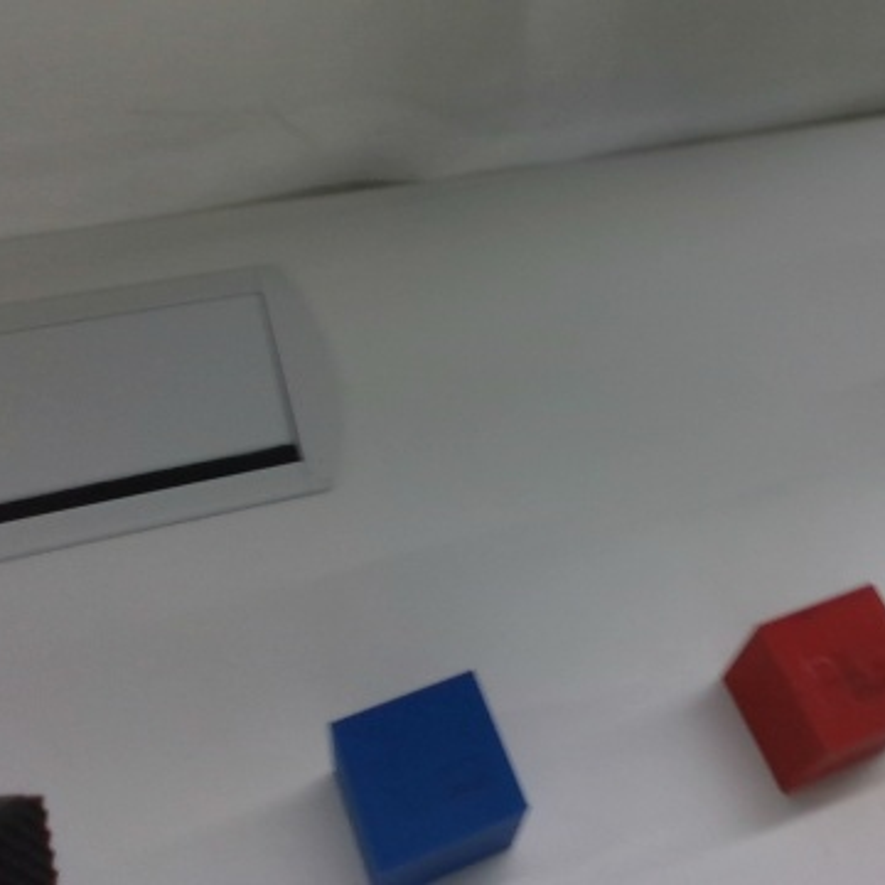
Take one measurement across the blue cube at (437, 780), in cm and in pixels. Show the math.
Actual size ~ 5.1 cm
Endpoints: (348, 815), (507, 754)
Apparent size = sqrt((507 - 348)**2 + (815 - 754)**2) = 170 px
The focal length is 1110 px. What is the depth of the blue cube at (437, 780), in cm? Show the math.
Distance from the camera = focal length * actual size / apparent size = 1110 * 5.1 / 170 = 33.3 cm
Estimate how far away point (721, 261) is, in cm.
50.3
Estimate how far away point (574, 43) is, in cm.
48.5
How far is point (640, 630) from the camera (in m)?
0.422
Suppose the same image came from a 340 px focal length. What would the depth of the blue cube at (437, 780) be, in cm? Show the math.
Distance from the camera = focal length * actual size / apparent size = 340 * 5.1 / 170 = 10.2 cm
